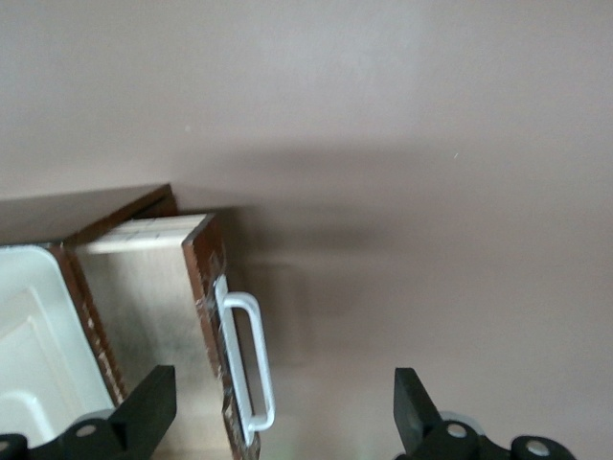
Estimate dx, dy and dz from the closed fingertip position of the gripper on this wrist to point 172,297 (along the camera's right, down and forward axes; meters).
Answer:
(-0.118, 0.006, 0.189)

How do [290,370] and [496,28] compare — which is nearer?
[496,28]

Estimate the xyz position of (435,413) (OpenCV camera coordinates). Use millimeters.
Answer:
(39, 55, 113)

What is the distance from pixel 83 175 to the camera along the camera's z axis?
0.49 meters

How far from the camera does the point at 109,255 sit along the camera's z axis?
1.123 ft

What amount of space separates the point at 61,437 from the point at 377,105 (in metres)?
0.42

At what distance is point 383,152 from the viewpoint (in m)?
0.46

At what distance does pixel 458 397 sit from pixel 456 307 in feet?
0.56

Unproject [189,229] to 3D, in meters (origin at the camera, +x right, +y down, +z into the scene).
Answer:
(-0.112, -0.006, 0.346)

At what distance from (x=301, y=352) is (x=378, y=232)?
23.0 cm

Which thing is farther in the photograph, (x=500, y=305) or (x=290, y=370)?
(x=290, y=370)

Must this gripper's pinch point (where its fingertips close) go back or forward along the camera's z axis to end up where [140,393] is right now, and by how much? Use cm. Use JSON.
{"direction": "back", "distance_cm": 4.3}

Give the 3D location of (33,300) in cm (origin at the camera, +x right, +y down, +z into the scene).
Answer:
(-21.5, 5.0, 28.6)

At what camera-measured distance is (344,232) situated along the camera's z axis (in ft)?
1.64

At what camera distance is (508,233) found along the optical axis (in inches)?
19.09

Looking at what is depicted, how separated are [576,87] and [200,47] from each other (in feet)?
1.40

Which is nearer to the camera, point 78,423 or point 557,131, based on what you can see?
point 78,423

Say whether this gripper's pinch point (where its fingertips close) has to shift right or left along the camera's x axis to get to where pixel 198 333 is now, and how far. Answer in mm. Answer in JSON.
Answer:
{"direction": "left", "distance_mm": 97}

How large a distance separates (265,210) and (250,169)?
0.06 metres

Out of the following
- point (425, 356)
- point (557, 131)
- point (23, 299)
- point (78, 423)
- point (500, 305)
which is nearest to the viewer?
point (78, 423)

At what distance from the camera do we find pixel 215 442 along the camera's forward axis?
1.323 ft

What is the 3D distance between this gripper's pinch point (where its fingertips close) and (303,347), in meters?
0.43

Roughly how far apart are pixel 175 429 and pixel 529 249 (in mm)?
492

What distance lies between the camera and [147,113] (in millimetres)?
455

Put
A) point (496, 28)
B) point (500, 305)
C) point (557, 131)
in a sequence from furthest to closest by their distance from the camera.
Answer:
point (500, 305) → point (557, 131) → point (496, 28)

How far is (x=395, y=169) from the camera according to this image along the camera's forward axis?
1.517ft

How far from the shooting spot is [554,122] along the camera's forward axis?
430 mm
